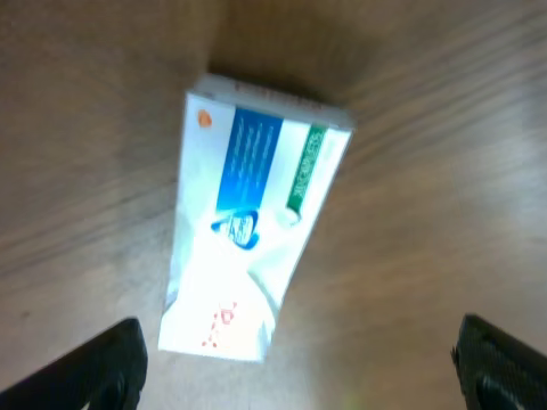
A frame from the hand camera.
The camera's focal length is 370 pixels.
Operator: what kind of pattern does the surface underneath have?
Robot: streaky wood grain
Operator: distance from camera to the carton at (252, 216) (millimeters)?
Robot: 129
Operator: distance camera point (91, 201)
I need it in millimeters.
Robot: 161
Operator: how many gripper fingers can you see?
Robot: two
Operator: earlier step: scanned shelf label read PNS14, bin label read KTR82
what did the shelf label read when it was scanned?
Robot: the shelf label read PNS14.
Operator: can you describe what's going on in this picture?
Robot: a small, mostly white box with blue and green printing lies at an angle on a brown wooden surface. the dark tips of a gripper poke in at the lower left and lower right. the image is fairly blurry and light is reflecting off the surface.
